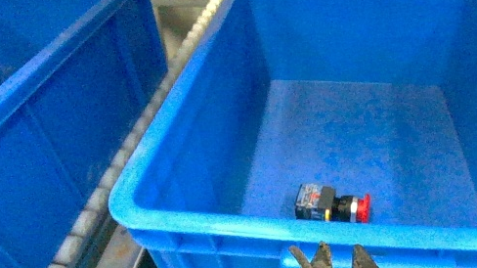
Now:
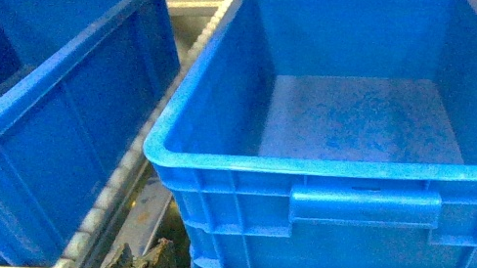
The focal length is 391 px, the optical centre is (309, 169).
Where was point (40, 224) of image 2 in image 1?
[4, 264]
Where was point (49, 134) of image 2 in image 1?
[12, 164]
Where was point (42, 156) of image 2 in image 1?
[4, 189]
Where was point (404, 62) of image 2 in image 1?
[408, 67]
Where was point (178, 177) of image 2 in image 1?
[150, 236]
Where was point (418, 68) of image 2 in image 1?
[424, 74]
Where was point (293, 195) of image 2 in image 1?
[284, 260]
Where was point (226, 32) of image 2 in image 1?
[213, 43]
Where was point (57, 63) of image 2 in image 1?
[18, 83]
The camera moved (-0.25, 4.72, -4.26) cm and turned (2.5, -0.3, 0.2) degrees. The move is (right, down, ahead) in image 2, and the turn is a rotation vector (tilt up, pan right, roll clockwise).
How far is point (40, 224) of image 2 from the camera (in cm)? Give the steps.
In image 1: (4, 264)
Lens distortion: small
Without the rotation = (4, 264) rotated by (-2.5, 0.3, -0.2) degrees = (4, 283)
Shift in y = 283 − 224 = 59 px
Pixels from centre = 283 − 169 = 114 px
Depth = (focal length × move down − pixels from centre × move ahead) ÷ shift = (391 × 4.72 − 114 × (-4.26)) ÷ 59 = (1845.52 − (-485.64)) ÷ 59 = 2331.16 ÷ 59 = 39.5 cm
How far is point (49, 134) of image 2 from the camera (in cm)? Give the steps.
In image 1: (12, 164)
Lens distortion: small
Without the rotation = (12, 164) rotated by (-2.5, 0.3, -0.2) degrees = (15, 182)
Shift in y = 182 − 134 = 48 px
Pixels from centre = 182 − 169 = 13 px
Depth = (focal length × move down − pixels from centre × move ahead) ÷ shift = (391 × 4.72 − 13 × (-4.26)) ÷ 48 = (1845.52 − (-55.38)) ÷ 48 = 1900.9 ÷ 48 = 39.6 cm
